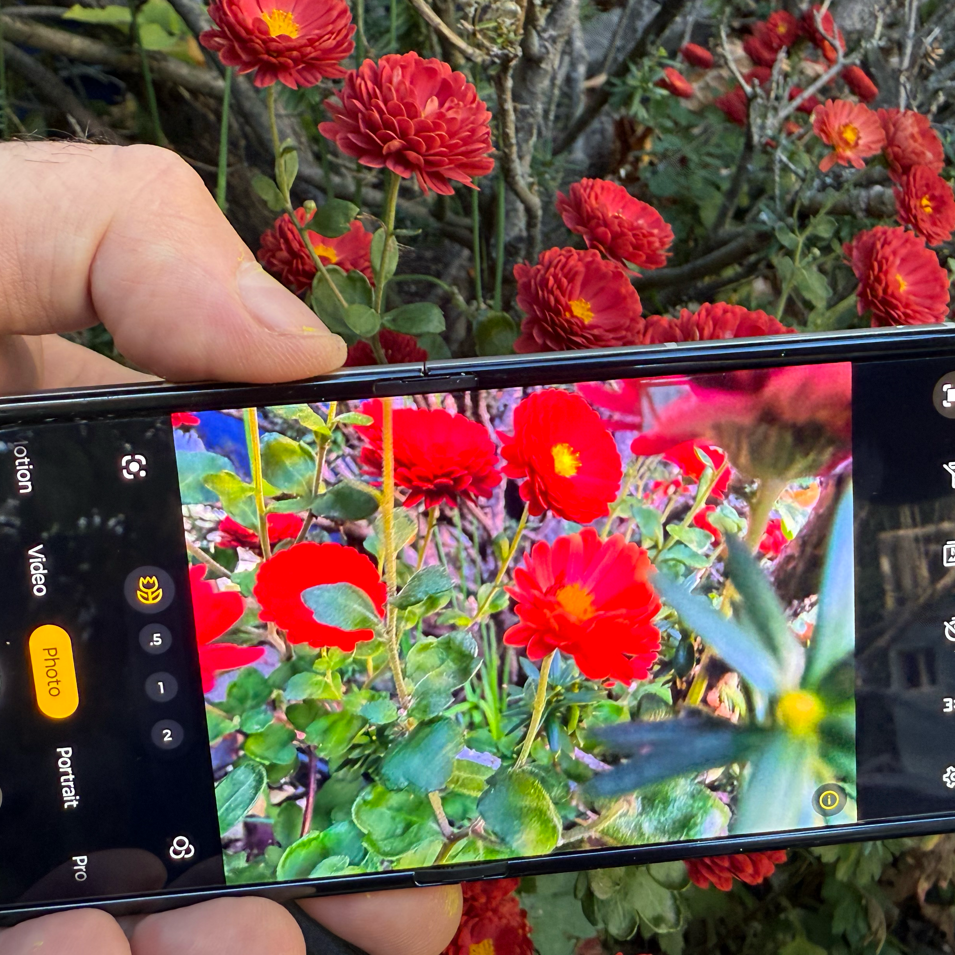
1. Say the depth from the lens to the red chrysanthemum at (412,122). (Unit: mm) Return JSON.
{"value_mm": 352}
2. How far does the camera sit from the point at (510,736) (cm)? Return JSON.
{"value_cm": 39}
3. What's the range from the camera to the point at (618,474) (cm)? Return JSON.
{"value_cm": 38}
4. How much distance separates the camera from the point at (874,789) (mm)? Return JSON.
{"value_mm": 400}
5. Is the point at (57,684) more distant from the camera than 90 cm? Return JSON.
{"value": false}
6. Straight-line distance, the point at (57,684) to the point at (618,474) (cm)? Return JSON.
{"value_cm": 18}
